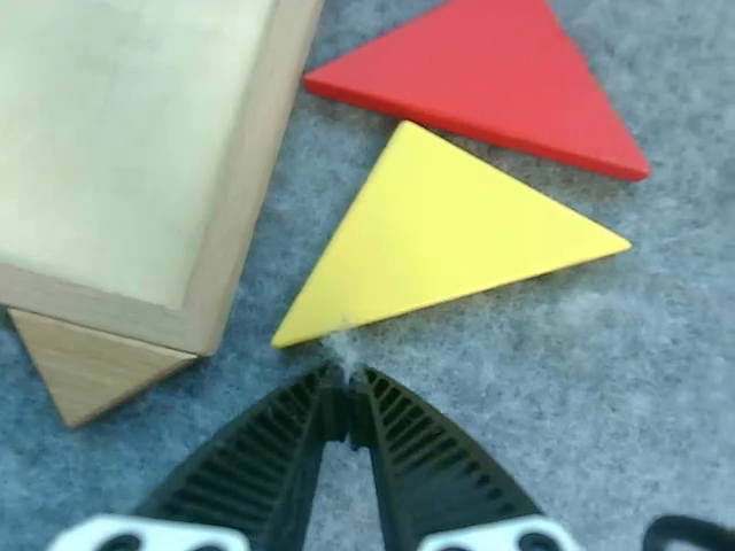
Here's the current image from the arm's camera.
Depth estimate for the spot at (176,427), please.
0.131 m
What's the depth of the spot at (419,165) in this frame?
0.135 m
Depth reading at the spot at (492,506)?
0.083 m
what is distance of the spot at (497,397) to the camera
0.136 m
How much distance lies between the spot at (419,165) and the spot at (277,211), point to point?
0.040 m
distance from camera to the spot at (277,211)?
0.140 m
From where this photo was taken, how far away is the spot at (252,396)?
0.133 m
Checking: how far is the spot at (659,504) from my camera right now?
0.133 m
